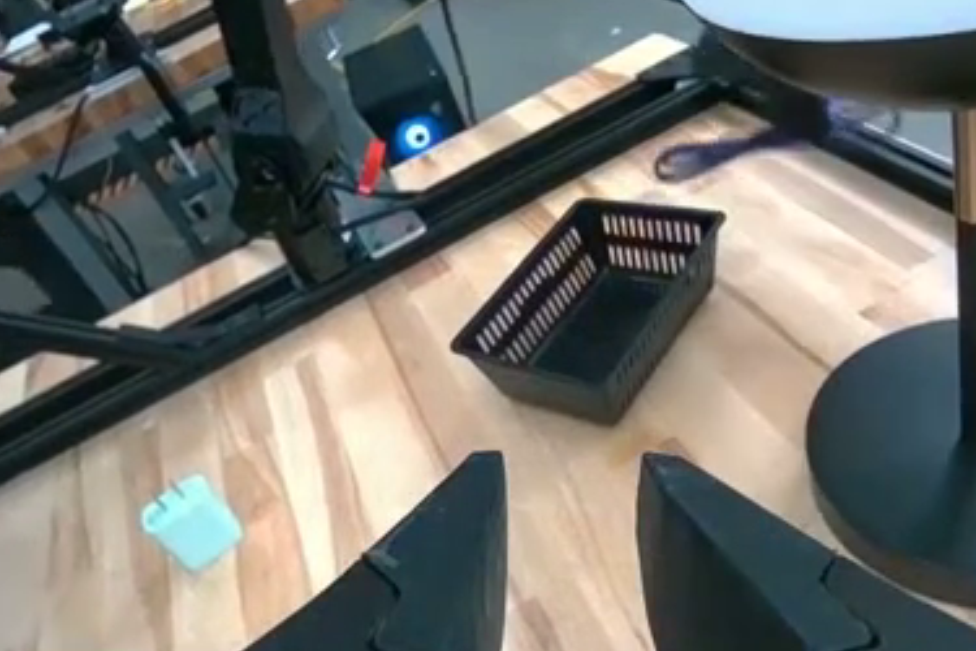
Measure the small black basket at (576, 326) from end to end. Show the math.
Physical span ≈ 16.1 cm
Endpoints: (519, 399), (679, 210)
Span in pixels = √((679 - 519)² + (399 - 210)²) = 248 px
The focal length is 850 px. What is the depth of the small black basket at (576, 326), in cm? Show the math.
Distance = focal length · physical span / span in pixels = 850 · 16.1 / 248 = 55.2 cm
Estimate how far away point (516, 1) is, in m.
3.780
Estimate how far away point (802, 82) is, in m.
0.239
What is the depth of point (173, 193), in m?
2.768
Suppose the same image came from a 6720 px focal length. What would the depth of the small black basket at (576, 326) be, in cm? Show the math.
Distance = focal length · physical span / span in pixels = 6720 · 16.1 / 248 = 436.3 cm
